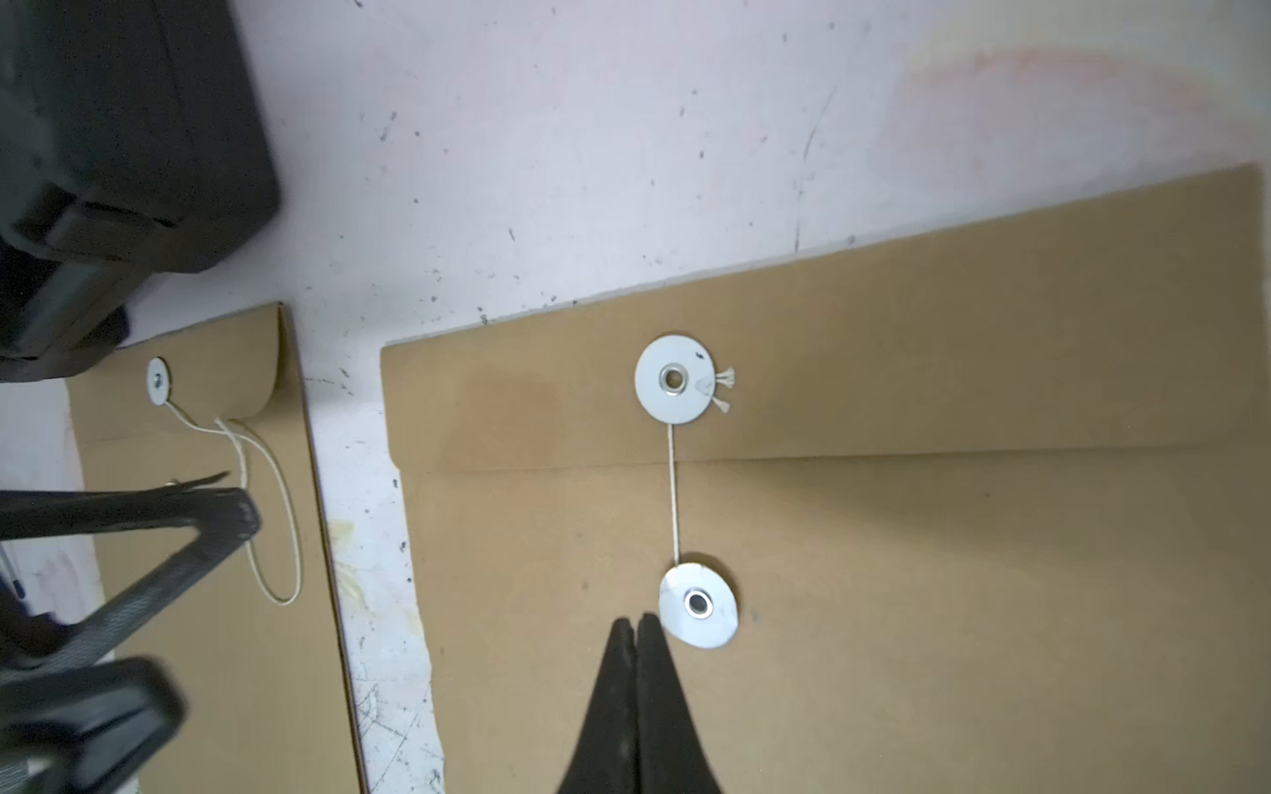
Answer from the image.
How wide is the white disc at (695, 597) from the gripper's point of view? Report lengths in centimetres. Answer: 2.4 cm
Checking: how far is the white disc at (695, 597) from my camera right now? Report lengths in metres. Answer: 0.134 m
